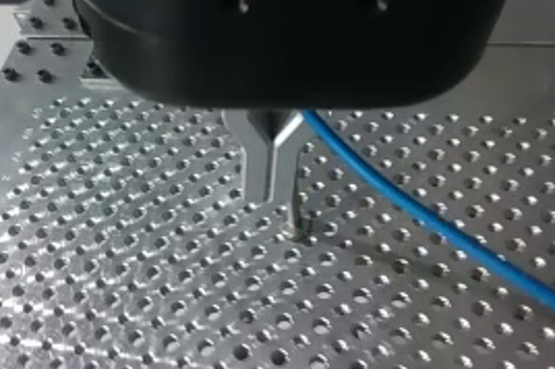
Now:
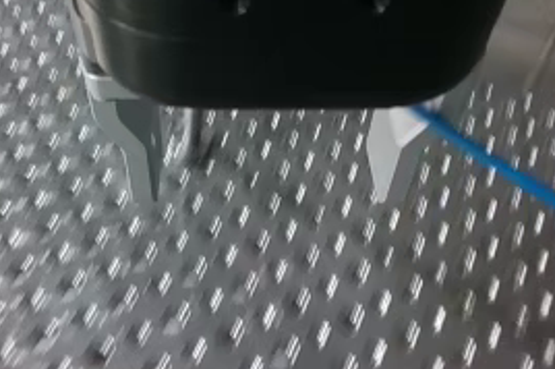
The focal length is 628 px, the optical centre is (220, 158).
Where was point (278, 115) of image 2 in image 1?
[355, 184]
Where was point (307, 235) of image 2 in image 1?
[395, 285]
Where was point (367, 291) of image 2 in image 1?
[447, 323]
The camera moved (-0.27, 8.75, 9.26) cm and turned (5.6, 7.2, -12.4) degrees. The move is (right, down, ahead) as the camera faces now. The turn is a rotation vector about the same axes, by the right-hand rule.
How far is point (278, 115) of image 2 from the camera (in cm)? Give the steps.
In image 1: (355, 184)
Lens distortion: small
Without the rotation = (355, 184) rotated by (-5.6, -7.2, 12.4) degrees = (261, 264)
Shift in y = 264 - 115 = 149 px
Pixels from centre = 264 - 158 = 106 px
Depth = (focal length · move down - pixels from centre · move ahead) / shift = (628 · 8.75 - 106 · 9.26) / 149 = (5495 - 981.56) / 149 = 4513.44 / 149 = 30.3 cm
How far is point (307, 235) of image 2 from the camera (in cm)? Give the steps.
In image 1: (395, 285)
Lens distortion: small
Without the rotation = (395, 285) rotated by (-5.6, -7.2, 12.4) degrees = (279, 373)
Shift in y = 373 - 235 = 138 px
Pixels from centre = 373 - 158 = 215 px
Depth = (focal length · move down - pixels from centre · move ahead) / shift = (628 · 8.75 - 215 · 9.26) / 138 = (5495 - 1990.9) / 138 = 3504.1 / 138 = 25.4 cm
